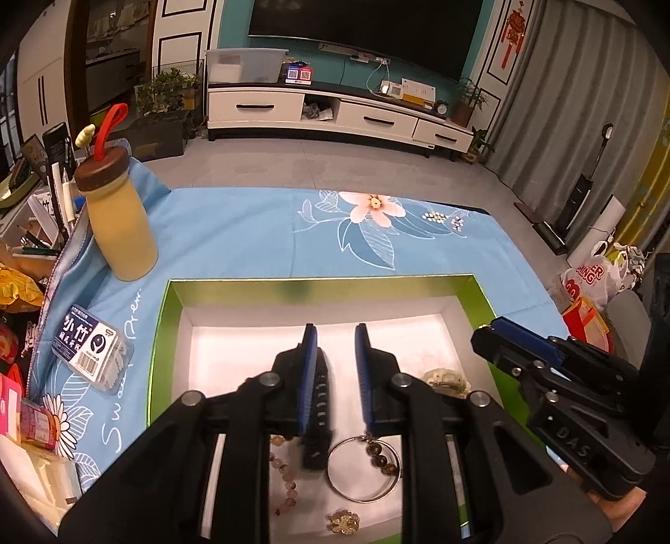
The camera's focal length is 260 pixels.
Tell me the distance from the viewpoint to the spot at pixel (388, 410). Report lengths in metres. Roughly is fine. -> 0.07 m.
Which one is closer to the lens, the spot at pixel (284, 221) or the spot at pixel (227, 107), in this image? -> The spot at pixel (284, 221).
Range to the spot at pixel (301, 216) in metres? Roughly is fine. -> 0.35 m.
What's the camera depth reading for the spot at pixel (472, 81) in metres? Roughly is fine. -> 1.59 m.
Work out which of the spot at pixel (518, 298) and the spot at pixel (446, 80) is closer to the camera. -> The spot at pixel (518, 298).
